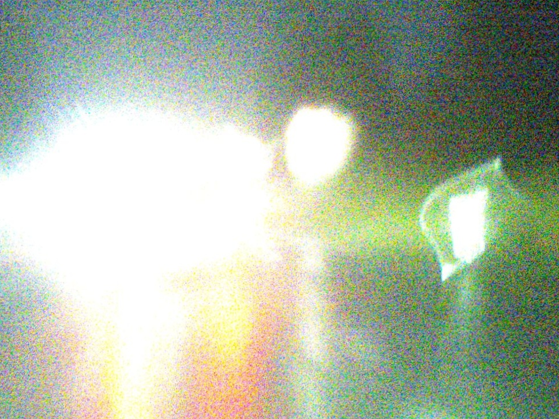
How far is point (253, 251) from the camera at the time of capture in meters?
24.3

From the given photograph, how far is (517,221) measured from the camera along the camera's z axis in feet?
115

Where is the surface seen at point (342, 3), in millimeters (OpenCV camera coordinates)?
(1723, -5626, 54254)

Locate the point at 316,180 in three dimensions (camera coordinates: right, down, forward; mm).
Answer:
(1021, -811, 54518)

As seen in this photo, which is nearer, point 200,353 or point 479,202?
point 200,353

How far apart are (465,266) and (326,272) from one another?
1958 centimetres

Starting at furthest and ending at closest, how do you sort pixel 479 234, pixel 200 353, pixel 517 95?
pixel 517 95 → pixel 479 234 → pixel 200 353

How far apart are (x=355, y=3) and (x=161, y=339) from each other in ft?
102

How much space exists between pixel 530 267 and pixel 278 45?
20844mm

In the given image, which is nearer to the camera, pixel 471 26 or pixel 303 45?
pixel 471 26

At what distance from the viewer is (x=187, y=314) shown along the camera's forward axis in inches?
955

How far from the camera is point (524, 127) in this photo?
4597cm

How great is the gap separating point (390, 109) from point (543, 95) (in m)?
9.01

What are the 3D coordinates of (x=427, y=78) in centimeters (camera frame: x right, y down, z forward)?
(404, -358, 5427)

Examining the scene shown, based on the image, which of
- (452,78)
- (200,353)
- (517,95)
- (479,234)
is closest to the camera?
(200,353)

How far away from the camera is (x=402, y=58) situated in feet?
178

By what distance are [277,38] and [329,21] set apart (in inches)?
59.2

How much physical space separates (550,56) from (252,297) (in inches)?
879

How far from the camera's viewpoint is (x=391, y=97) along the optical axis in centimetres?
5438

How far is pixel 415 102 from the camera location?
54.7m

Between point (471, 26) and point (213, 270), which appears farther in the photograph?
point (471, 26)

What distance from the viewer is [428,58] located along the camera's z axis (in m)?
54.1

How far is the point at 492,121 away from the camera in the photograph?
4843cm
